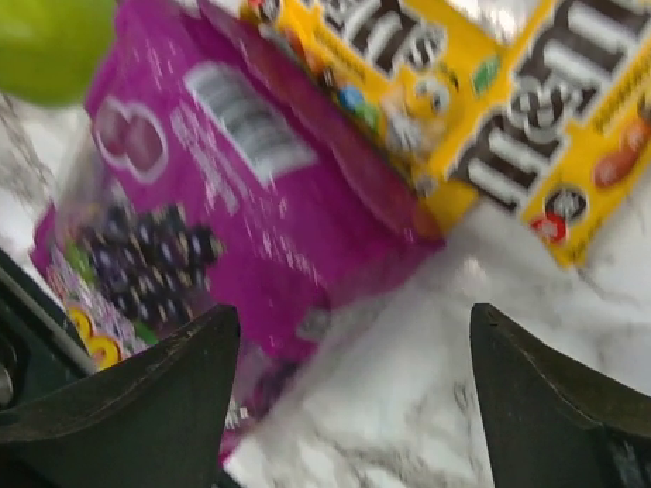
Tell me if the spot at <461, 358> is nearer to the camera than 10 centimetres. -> no
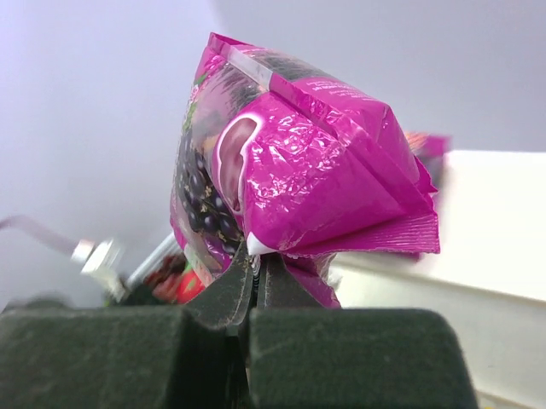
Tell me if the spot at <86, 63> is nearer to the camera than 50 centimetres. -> no
